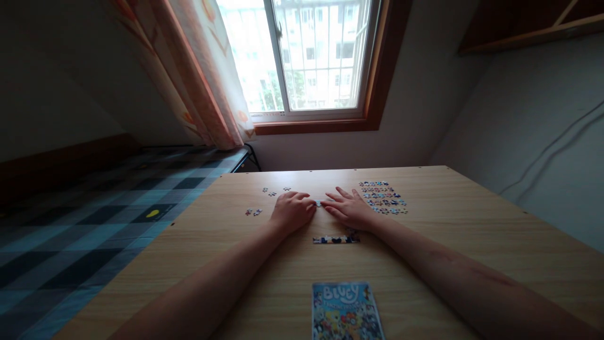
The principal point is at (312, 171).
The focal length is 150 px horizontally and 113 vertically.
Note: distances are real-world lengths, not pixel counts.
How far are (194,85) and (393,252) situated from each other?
1205 mm

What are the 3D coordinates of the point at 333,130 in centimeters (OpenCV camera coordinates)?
(15.3, -40.0, 112.1)

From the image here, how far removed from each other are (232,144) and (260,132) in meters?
0.238

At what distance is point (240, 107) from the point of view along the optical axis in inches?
40.25

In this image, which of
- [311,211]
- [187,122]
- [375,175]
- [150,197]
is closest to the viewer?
[311,211]

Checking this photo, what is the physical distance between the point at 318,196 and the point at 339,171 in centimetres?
18.8

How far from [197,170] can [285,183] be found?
67.3 cm

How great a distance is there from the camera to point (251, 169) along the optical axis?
4.015ft

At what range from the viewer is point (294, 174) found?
0.589 metres

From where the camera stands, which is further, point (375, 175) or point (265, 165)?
point (265, 165)

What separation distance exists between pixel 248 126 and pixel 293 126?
32.8cm

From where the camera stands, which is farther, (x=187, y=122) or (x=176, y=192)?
(x=187, y=122)

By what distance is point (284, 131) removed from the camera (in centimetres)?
113.5

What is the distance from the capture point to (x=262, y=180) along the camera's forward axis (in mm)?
556

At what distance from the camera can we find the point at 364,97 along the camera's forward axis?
107.2cm

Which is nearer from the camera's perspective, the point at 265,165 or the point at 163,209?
the point at 163,209

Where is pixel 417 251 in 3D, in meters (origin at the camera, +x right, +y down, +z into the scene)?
(0.179, 0.182, 0.257)

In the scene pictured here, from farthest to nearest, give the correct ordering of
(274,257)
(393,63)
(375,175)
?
(393,63) > (375,175) > (274,257)

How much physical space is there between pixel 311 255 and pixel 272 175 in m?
0.378

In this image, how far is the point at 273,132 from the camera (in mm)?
1135

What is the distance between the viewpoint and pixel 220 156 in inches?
41.01

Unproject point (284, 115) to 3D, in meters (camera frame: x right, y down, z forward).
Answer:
(-0.215, -0.555, 1.143)

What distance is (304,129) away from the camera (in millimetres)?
1133
